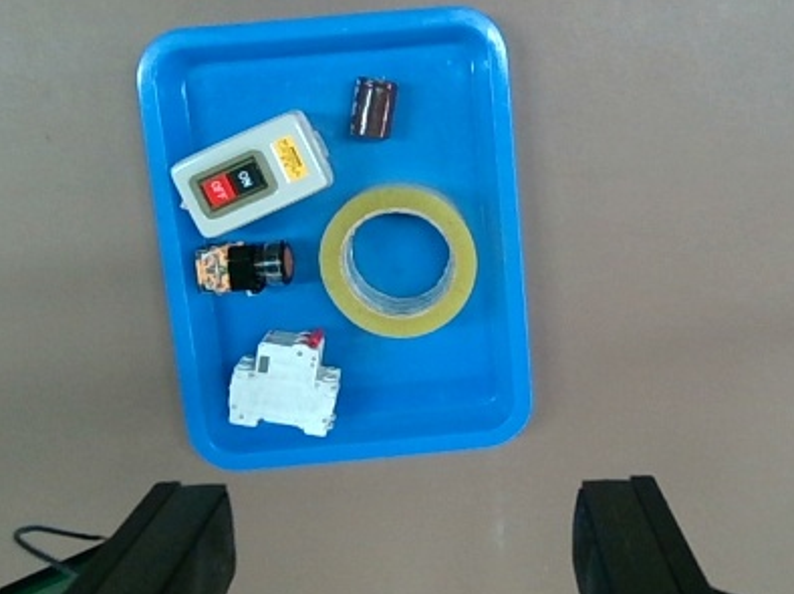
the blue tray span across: 26 centimeters.
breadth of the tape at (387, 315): 11 centimeters.
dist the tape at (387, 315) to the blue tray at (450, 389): 10 centimeters.
